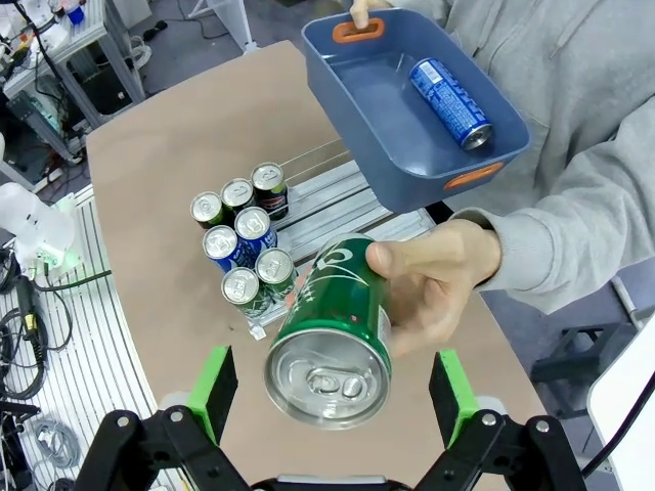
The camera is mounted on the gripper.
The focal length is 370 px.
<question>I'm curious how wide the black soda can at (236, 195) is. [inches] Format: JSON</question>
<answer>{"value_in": 2.1}</answer>
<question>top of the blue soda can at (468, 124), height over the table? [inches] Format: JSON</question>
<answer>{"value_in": 10.9}</answer>
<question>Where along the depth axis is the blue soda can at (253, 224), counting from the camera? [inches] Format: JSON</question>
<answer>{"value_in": 20.4}</answer>
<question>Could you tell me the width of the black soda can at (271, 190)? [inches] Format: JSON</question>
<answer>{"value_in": 1.9}</answer>
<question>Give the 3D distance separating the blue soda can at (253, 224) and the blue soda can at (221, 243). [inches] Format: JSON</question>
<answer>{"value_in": 2.1}</answer>
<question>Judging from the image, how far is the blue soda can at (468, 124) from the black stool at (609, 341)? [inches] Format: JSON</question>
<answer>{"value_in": 45.1}</answer>
